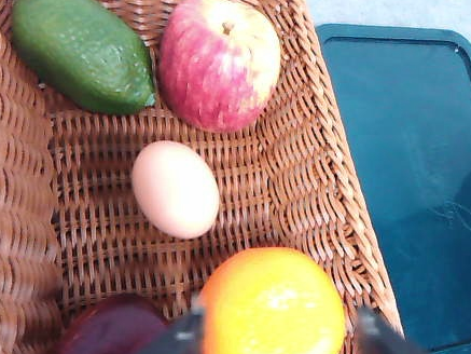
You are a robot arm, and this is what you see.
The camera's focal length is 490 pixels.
The camera sees the green oval fruit at a depth of 25.6 cm.
The camera sees the basket at a depth of 27.0 cm.
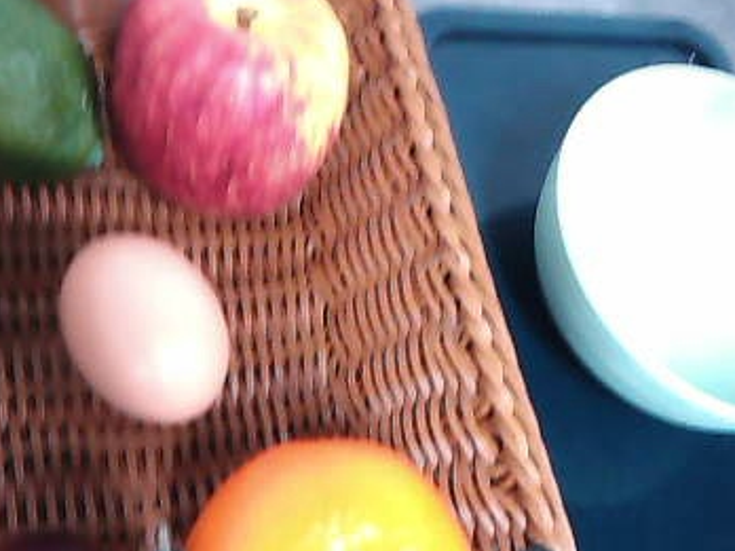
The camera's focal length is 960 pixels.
The camera sees the egg at a depth of 26.2 cm.
The camera sees the red-yellow apple located at <231, 74> at a depth of 26.4 cm.
